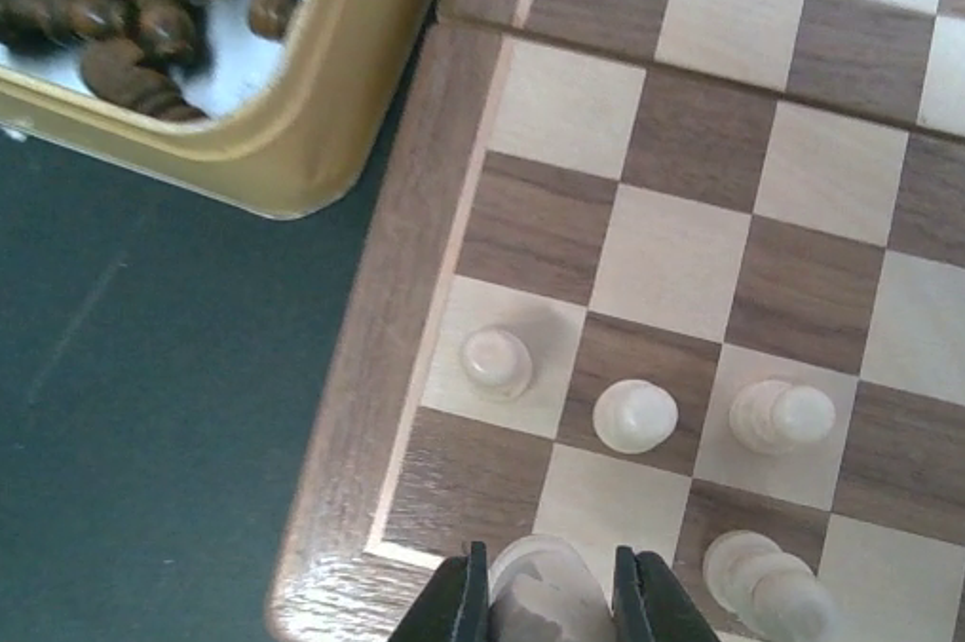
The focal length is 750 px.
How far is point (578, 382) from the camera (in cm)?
16.2
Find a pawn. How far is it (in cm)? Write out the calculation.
Location: (756, 582)
Edge pixels: (743, 624), (800, 558)
Size in pixels = sqrt((800 - 743)^2 + (624 - 558)^2) = 87 px
Physical size: about 1.6 cm
Depth = focal length * physical size / size in pixels = 750 * 1.6 / 87 = 13.8 cm
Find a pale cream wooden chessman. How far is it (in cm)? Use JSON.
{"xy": [777, 416], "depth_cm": 13.6}
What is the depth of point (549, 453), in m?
0.161
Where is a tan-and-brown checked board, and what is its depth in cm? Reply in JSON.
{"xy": [690, 232], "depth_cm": 16.5}
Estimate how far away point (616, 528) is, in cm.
15.9
